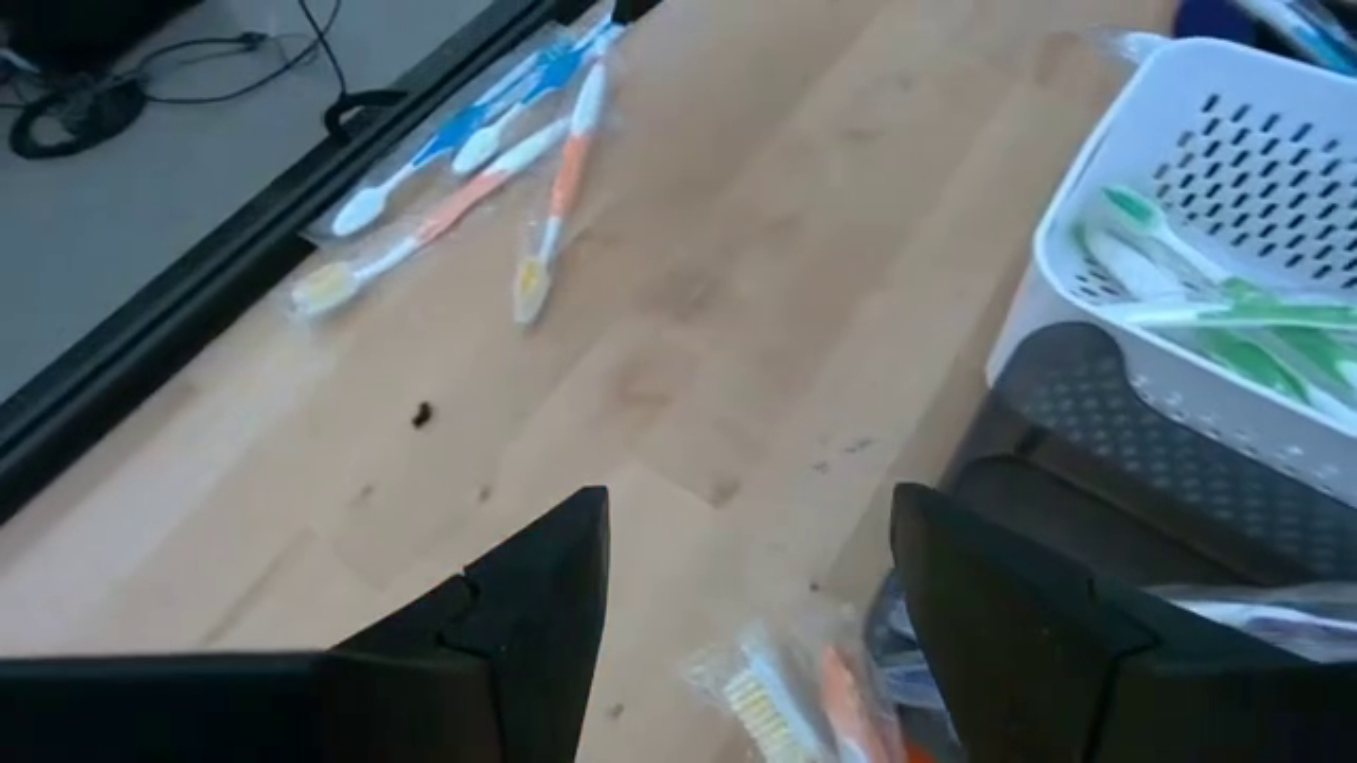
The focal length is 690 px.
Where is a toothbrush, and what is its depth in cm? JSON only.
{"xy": [331, 285], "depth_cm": 33.8}
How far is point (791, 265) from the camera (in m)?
0.33
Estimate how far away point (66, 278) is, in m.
1.46
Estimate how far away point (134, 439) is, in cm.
30.5
